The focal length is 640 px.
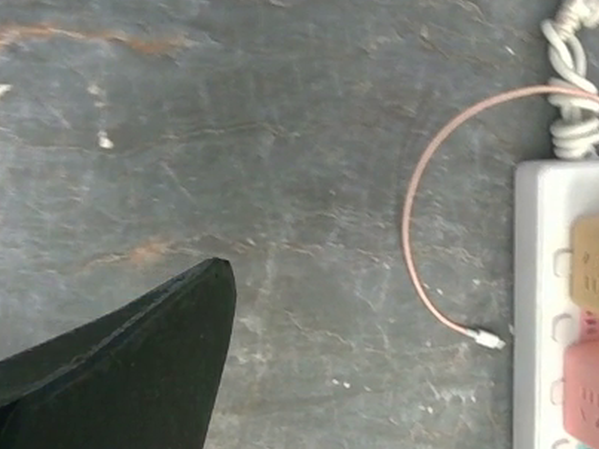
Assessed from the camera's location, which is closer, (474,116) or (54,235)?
(54,235)

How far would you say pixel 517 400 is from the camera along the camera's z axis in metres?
0.40

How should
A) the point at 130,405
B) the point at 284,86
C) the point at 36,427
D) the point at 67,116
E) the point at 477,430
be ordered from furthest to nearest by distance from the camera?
the point at 477,430 → the point at 284,86 → the point at 67,116 → the point at 130,405 → the point at 36,427

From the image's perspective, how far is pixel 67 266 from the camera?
327 mm

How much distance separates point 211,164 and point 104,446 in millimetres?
248

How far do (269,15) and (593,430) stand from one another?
300 mm

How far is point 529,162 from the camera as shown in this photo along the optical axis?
37.7 centimetres

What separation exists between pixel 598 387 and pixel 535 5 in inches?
9.29

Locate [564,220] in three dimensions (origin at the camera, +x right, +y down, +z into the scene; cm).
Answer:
(16.0, -0.2, 36.9)

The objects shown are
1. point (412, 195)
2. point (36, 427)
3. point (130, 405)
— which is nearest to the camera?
point (36, 427)

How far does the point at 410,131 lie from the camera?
0.36 m

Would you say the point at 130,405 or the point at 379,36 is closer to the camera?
the point at 130,405

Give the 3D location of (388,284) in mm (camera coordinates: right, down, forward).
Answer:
(53, 35, 376)

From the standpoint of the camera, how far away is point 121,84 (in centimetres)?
32.0

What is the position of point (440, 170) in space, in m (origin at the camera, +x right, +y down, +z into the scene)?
(0.084, -0.032, 0.374)

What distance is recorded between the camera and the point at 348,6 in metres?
0.34

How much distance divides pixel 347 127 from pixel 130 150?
11.1 centimetres

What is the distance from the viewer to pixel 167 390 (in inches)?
4.65

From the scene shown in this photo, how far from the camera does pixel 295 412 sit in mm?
371

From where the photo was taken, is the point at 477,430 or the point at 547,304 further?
the point at 477,430

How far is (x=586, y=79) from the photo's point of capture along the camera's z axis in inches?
15.55

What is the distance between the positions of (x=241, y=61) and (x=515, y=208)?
0.624 feet

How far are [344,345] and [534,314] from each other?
117 millimetres
